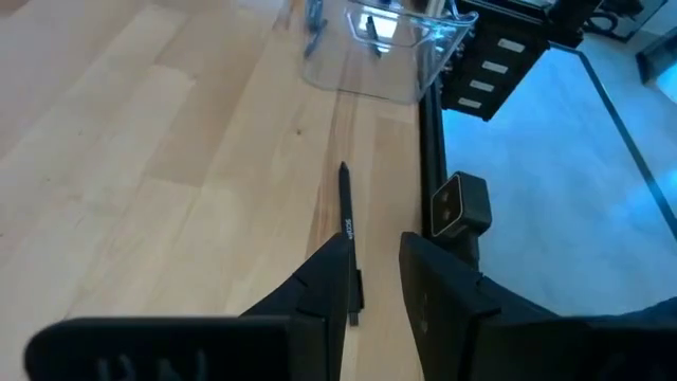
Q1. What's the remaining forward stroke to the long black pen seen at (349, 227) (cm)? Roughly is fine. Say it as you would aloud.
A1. sixteen centimetres

